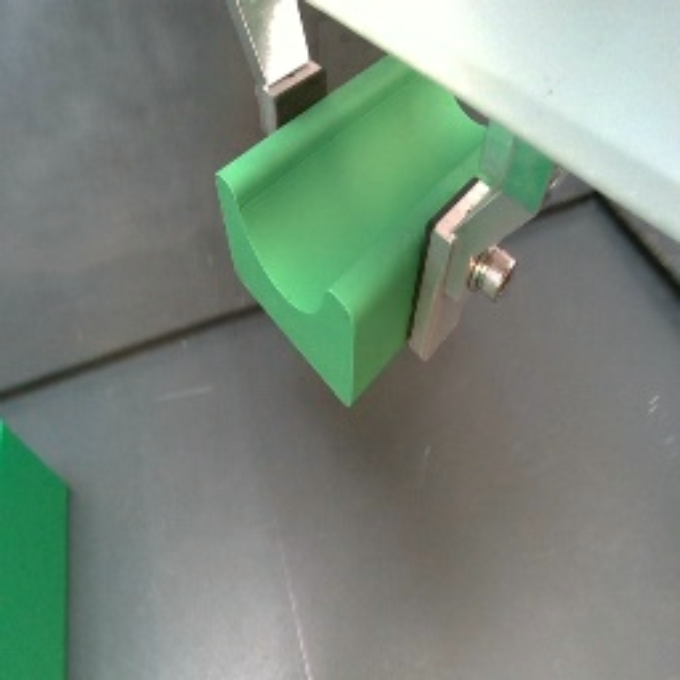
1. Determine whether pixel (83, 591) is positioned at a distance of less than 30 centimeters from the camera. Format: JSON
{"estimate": true}
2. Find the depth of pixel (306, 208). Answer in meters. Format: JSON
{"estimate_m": 0.143}
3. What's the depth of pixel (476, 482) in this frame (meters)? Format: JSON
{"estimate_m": 0.195}
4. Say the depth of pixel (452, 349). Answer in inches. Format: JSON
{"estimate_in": 9.0}
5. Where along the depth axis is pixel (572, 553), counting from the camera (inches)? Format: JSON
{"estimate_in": 7.1}
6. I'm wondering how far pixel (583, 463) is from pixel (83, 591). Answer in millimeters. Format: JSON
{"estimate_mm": 229}
